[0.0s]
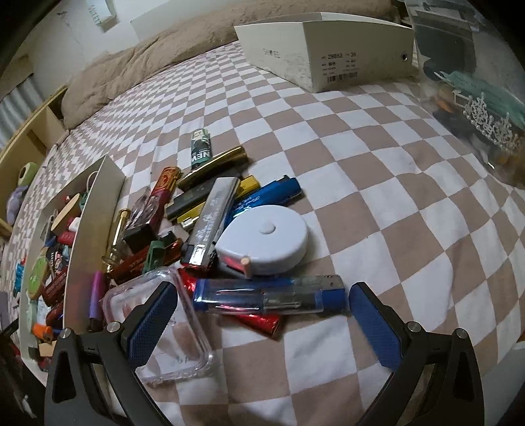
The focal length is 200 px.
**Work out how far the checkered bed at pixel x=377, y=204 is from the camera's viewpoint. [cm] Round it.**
13 cm

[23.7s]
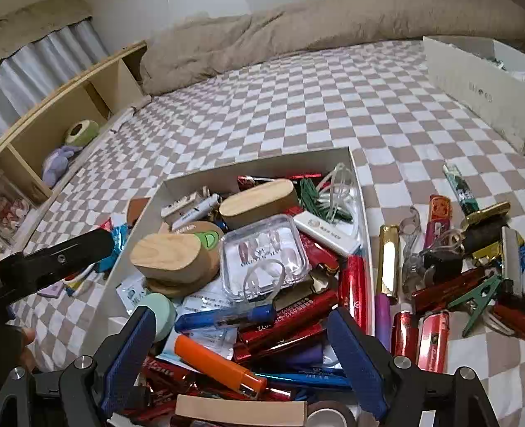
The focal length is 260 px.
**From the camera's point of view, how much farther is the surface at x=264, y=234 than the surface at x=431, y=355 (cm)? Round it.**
10 cm

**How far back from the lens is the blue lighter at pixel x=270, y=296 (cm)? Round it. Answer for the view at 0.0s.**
10 cm

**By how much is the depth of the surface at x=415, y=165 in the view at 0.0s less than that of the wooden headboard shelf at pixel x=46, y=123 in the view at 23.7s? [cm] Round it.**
61 cm

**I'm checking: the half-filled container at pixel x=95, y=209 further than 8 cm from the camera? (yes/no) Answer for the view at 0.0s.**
yes

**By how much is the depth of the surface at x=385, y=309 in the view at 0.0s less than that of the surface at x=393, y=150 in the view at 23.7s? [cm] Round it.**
24 cm

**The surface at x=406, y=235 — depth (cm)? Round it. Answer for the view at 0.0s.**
11 cm

